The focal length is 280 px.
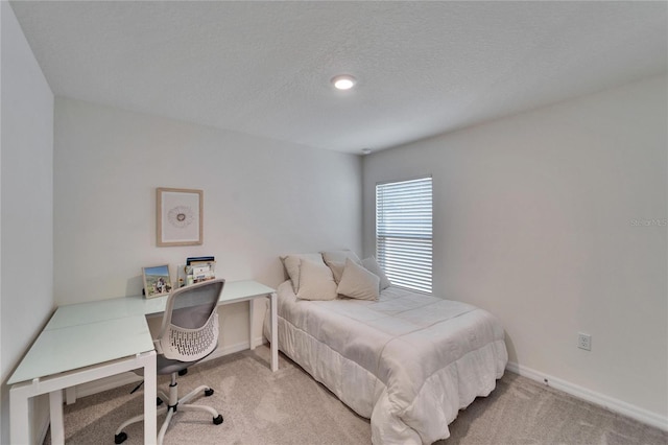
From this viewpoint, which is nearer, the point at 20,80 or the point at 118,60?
the point at 20,80

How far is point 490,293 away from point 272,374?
2207 mm

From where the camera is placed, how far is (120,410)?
2.09 metres

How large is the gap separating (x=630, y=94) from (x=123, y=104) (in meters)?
3.92

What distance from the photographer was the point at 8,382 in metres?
1.14

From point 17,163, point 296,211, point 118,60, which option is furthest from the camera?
point 296,211

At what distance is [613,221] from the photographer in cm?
208

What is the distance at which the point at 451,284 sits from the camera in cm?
306

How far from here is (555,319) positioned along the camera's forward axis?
235 cm

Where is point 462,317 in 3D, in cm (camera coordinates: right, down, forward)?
(109, 80, 237)

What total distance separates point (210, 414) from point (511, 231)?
290 centimetres

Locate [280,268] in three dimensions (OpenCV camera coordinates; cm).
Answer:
(-64, 56, 336)

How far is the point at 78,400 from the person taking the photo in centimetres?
219

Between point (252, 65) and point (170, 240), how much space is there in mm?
1781

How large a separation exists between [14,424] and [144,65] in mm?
1933

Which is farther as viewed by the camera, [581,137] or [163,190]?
[163,190]

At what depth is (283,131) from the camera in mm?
3041

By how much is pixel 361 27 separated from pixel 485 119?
72.0 inches

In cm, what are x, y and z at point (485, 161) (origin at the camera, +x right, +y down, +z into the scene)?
(151, -61, 279)

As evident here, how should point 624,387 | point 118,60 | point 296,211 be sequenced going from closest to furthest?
point 118,60
point 624,387
point 296,211

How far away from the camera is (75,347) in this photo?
4.93 ft

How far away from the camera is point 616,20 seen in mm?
1392

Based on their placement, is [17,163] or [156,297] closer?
[17,163]
